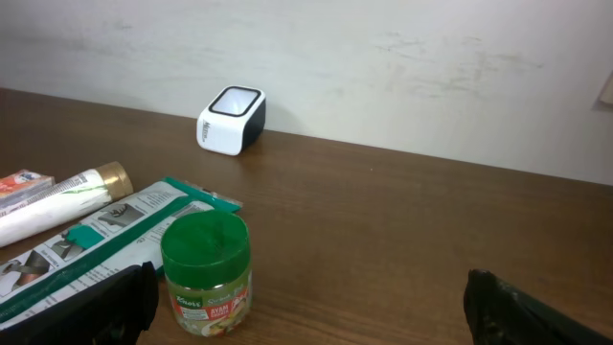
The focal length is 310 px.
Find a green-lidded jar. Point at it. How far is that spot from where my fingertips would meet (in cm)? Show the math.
Where the fingertips would meet: pixel (303, 285), depth ≈ 9.5 cm
Green-lidded jar: pixel (205, 240), depth ≈ 23.4 cm
Ahead = object depth - fingertip depth = 23.4 - 9.5 = 13.9 cm
Right of the fingertips ≈ -7.4 cm
Down from the fingertips ≈ 1.7 cm
Total distance = sqrt(ahead^2 + right^2 + down^2) = sqrt(13.9^2 + (-7.4)^2 + 1.7^2) = 15.8 cm
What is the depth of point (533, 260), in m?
0.365
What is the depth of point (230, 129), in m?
0.519
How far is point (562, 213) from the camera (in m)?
0.456
